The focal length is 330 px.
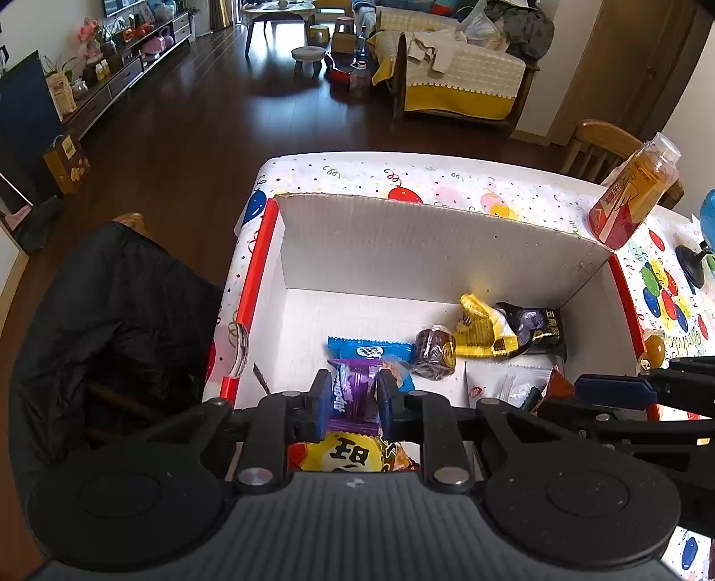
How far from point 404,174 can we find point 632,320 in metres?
0.310

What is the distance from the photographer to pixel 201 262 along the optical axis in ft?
3.885

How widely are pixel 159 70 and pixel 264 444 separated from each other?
3652 mm

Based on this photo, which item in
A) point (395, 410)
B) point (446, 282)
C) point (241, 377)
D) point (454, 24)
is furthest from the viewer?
point (454, 24)

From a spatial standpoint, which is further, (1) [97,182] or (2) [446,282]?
(1) [97,182]

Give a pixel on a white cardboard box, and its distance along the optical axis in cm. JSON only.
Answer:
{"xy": [424, 250], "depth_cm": 24.8}

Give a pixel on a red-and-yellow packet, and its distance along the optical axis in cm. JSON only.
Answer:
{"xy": [343, 453], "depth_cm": 16.7}

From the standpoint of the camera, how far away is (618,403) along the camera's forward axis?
5.64 inches

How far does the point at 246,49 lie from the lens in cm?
240.4

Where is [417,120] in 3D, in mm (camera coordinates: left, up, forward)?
(-396, 1099, 1845)

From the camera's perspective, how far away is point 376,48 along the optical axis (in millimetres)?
1788

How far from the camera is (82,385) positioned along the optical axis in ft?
0.813

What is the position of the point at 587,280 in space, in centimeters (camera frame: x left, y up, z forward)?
(-21.6, 1.5, 25.4)

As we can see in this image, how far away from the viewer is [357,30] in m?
2.422

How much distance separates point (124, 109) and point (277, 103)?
1.307 m

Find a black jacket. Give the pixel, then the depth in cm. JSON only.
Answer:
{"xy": [112, 321], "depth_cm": 28.1}

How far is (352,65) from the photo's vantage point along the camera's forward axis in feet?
6.041

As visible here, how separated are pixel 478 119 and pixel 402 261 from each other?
1933 mm

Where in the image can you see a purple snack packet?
[355, 389]

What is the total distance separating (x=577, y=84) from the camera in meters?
1.486

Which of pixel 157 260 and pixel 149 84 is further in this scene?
pixel 149 84
